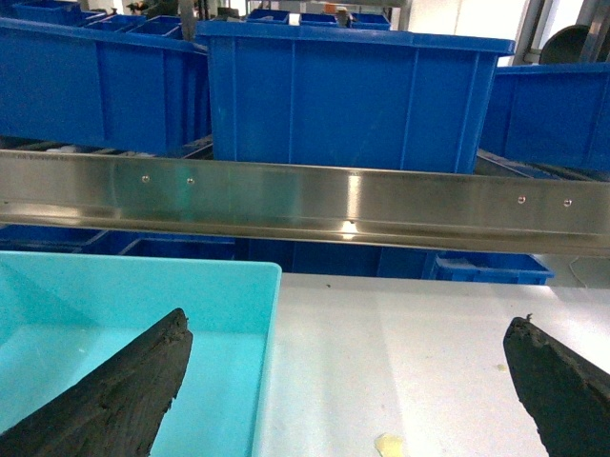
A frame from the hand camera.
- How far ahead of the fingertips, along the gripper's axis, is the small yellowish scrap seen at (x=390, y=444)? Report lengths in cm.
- 13.3 cm
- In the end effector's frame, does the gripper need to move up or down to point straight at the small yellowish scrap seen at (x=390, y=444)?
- down
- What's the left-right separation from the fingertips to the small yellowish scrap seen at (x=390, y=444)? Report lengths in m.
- 0.063 m to the right
